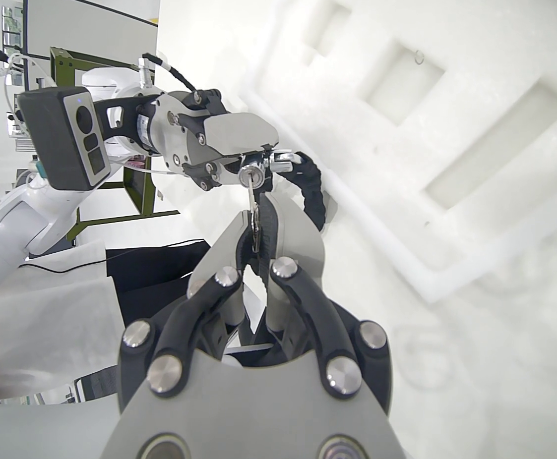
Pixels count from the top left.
Query: what depth is the keyhole near (x=248, y=174) at
Result: Approximately 15.9 cm.
Query: Is the spot at (x=201, y=38) nearer than 84 cm to the camera or not?
Result: Yes.
Query: Quick sanity check: the spot at (x=221, y=323) more than 5 cm out from the camera?
Result: Yes.
Query: Straight-line distance, the keyhole near (x=248, y=174) to the spot at (x=251, y=321)?
Result: Approximately 76.0 cm.
Query: Estimate the real-world distance between the spot at (x=445, y=221) and the spot at (x=281, y=64).
Result: Approximately 22.1 cm.
Query: Tell me which of the spot at (x=445, y=221) and the spot at (x=251, y=321) is more distant from the lens.
Result: The spot at (x=251, y=321).
Query: Check whether the distance from the camera to the spot at (x=281, y=64) exceeds 40 cm.
Result: No.
Query: Is the camera more than 20 cm away from the spot at (x=304, y=338)?
Result: No.
